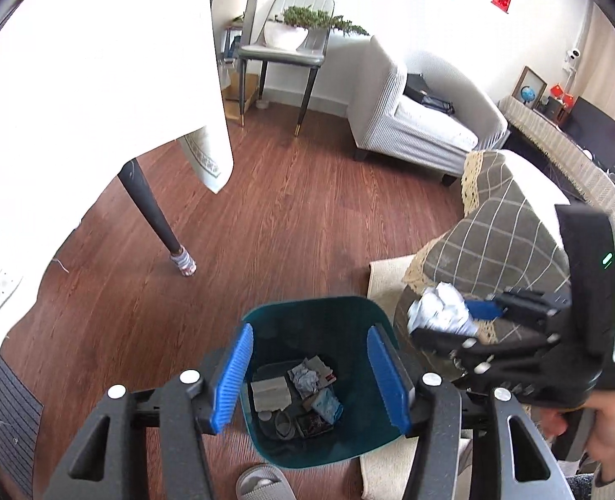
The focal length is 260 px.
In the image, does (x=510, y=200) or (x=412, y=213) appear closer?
(x=510, y=200)

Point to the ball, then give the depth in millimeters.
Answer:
(443,312), 165 millimeters

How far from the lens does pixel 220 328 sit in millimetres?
582

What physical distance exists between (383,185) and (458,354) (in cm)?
107.0

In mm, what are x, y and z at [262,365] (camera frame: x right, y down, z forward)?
(-101, 255, 527)

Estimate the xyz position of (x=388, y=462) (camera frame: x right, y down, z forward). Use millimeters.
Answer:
(187, 486, 420)

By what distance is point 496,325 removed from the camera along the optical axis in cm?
23.2

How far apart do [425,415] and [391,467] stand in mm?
591

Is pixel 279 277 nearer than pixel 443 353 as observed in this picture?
No

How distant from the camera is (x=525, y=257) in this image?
0.226 meters

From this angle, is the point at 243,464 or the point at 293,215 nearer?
the point at 243,464

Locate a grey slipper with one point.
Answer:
(264, 496)

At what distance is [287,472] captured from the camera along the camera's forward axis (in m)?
0.396

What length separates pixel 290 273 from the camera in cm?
72.2

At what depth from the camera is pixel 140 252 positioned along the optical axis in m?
0.656

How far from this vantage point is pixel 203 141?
1.200ft

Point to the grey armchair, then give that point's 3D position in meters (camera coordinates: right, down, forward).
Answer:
(415, 123), at (0.462, -0.548, 0.942)

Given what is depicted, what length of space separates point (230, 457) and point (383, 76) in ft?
4.231

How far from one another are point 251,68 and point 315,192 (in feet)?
3.663

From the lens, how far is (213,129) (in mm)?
358
